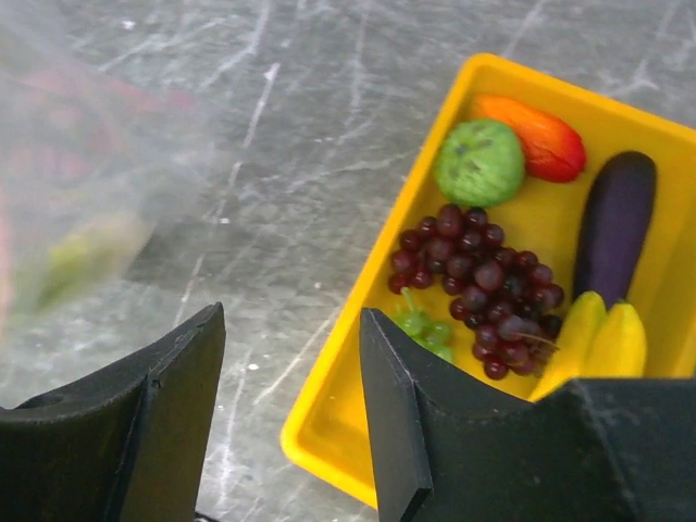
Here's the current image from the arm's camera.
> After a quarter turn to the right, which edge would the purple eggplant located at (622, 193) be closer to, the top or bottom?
Bottom.
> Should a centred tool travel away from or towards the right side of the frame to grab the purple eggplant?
Towards.
